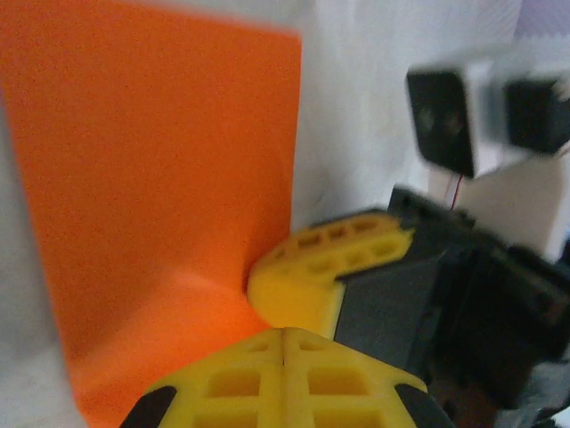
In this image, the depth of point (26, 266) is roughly 7.7cm.
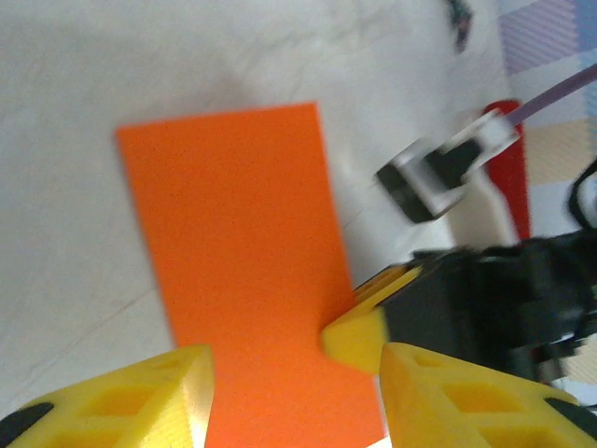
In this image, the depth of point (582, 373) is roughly 61.4cm.
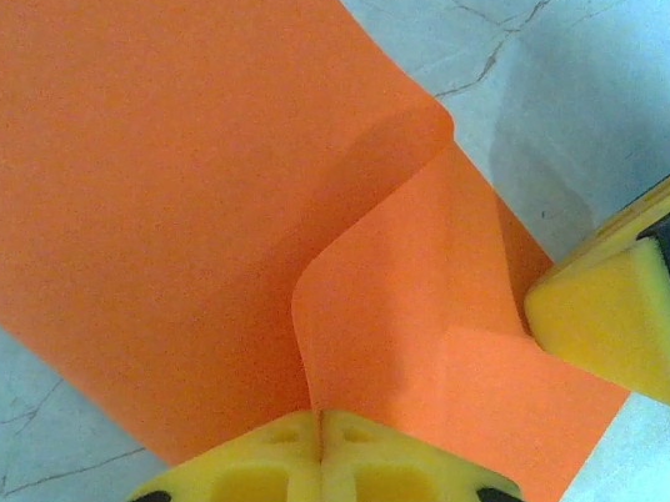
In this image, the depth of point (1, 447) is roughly 8.4cm.
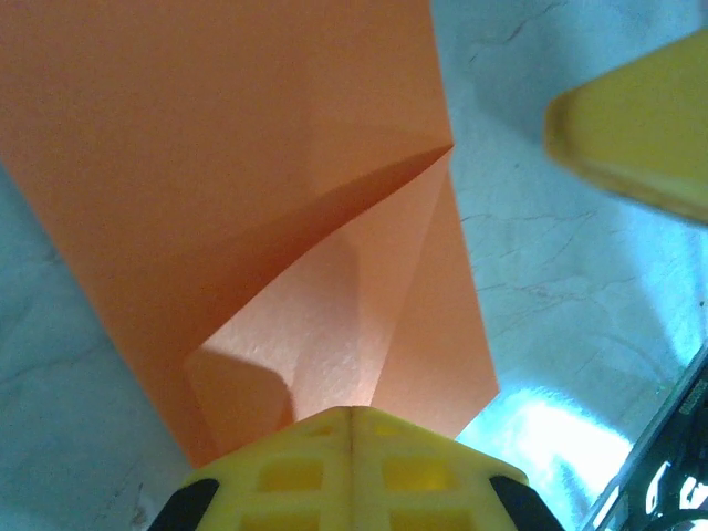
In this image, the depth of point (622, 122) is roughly 8.7cm.
